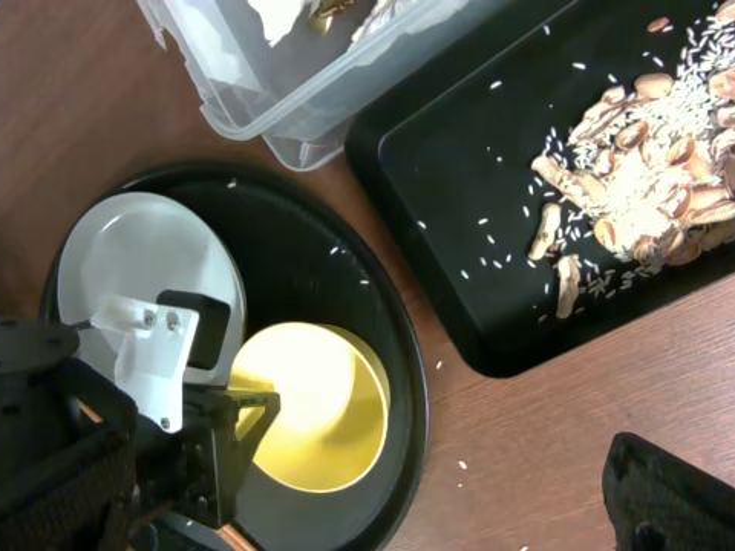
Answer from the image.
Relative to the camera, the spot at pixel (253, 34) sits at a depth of 14 inches.
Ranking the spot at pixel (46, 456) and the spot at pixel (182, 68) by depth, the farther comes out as the spot at pixel (182, 68).
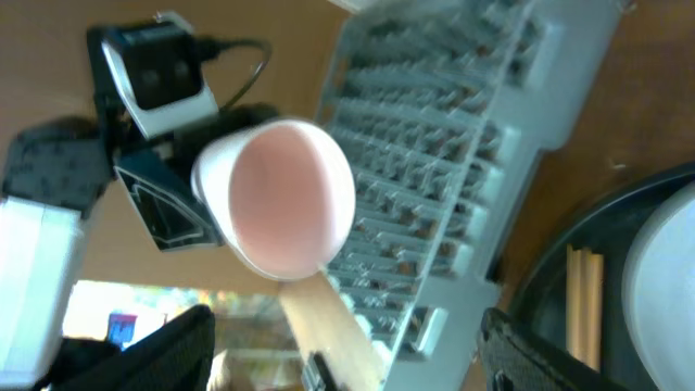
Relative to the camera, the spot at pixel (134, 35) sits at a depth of 8 inches.
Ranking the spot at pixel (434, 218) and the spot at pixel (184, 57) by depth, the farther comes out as the spot at pixel (434, 218).
